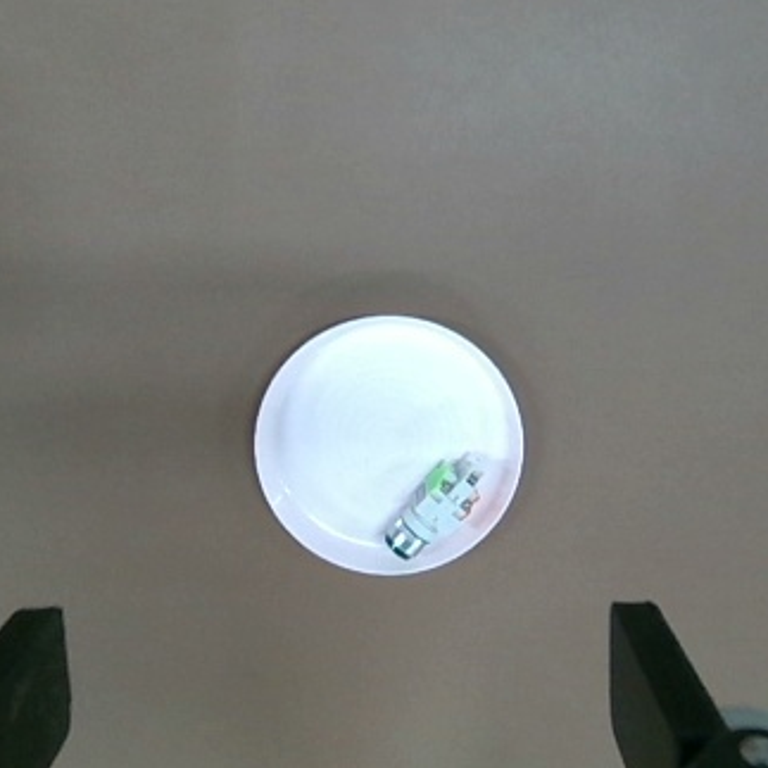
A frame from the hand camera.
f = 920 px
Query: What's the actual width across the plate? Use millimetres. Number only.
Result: 184
